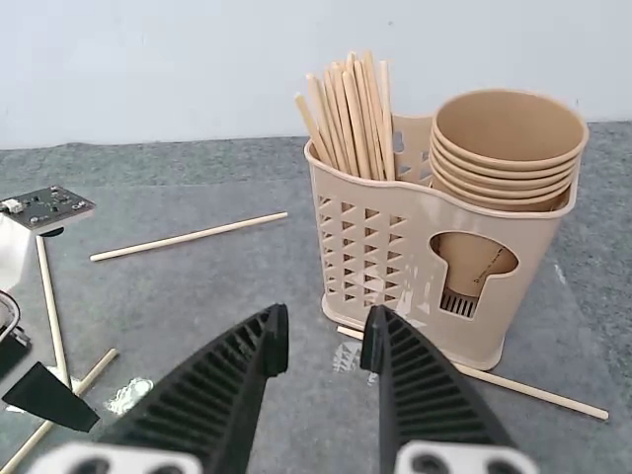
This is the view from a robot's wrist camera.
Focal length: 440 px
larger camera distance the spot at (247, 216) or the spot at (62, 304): the spot at (247, 216)
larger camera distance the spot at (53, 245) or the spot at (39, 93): the spot at (39, 93)
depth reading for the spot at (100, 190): 49.6 cm
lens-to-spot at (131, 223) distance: 45.5 cm
